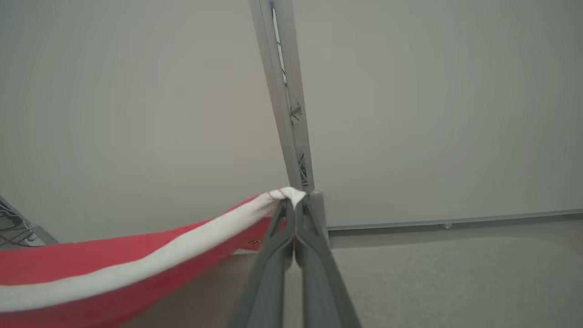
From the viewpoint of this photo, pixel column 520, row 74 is 381 mm away.
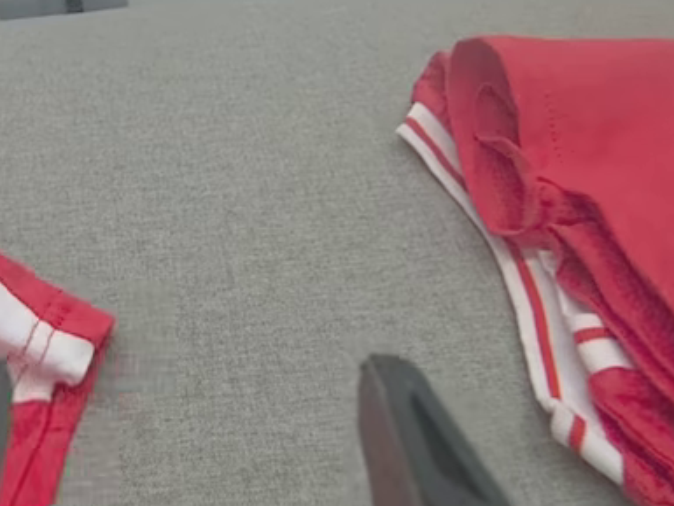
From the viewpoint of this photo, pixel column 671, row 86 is 298 mm away.
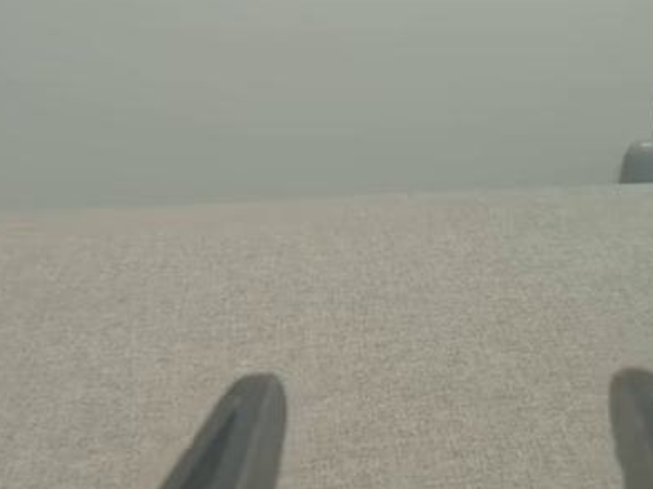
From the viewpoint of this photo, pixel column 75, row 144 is 709 mm away.
